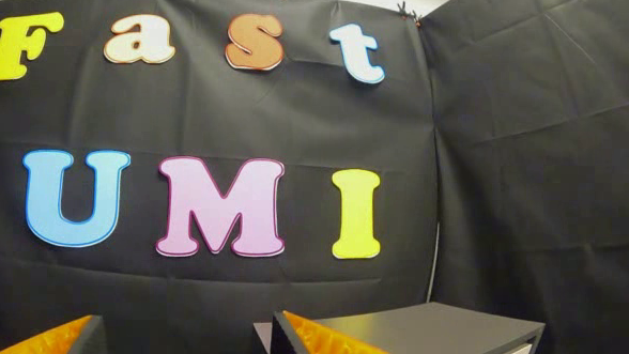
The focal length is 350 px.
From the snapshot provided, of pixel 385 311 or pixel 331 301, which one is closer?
pixel 385 311

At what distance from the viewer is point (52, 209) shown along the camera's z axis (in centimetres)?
72.2

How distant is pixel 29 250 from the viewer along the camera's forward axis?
668 millimetres

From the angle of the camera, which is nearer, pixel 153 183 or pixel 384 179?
pixel 153 183

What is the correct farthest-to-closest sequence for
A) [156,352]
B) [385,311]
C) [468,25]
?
[468,25] → [156,352] → [385,311]

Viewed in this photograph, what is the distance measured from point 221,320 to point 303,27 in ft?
3.692

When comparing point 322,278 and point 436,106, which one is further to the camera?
point 436,106

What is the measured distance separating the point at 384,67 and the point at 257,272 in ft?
3.063

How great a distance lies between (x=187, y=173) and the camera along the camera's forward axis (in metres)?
0.891

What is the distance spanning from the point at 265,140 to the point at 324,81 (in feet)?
1.078

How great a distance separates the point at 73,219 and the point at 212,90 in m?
0.586

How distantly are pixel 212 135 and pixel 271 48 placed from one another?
0.416 metres

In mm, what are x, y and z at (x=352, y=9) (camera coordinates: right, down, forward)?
(214, -781, 1312)

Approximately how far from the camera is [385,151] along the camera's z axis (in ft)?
3.748

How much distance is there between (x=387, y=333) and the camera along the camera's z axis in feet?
1.522

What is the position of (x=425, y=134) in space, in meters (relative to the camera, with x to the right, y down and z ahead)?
(0.416, -0.170, 1.238)

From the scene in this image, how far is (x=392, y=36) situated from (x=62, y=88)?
49.30 inches

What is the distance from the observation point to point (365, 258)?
101.2 centimetres

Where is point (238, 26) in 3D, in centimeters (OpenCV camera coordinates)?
(-22.6, -59.1, 107.7)

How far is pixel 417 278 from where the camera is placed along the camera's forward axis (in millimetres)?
1067

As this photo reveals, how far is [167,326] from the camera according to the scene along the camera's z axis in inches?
30.07

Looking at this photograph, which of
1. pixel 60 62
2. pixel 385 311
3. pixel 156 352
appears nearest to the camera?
pixel 385 311

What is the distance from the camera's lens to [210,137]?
3.087ft
